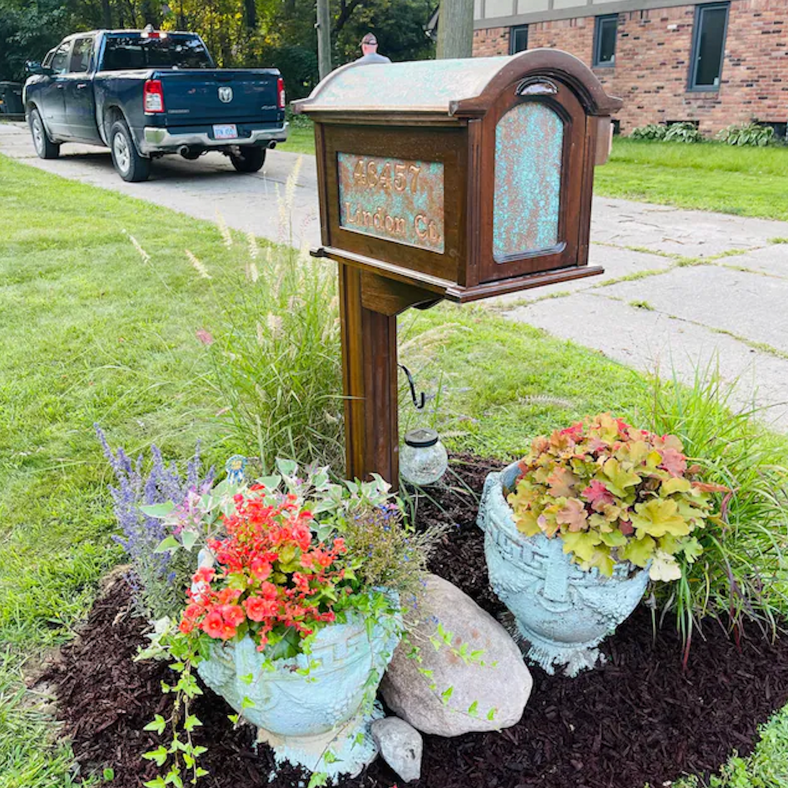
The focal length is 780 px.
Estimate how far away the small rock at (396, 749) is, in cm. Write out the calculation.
Edges: (388, 717), (415, 780)
Actual size ~ 16.6 cm
Apparent size = sqrt((415 - 388)**2 + (780 - 717)**2) = 69 px
Depth = focal length * actual size / apparent size = 780 * 16.6 / 69 = 187.7 cm
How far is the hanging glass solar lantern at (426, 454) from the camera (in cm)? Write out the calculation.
Edges: (423, 428), (423, 486)
Actual size ~ 19.3 cm
Apparent size = 486 - 428 = 58 px
Depth = focal length * actual size / apparent size = 780 * 19.3 / 58 = 259.6 cm
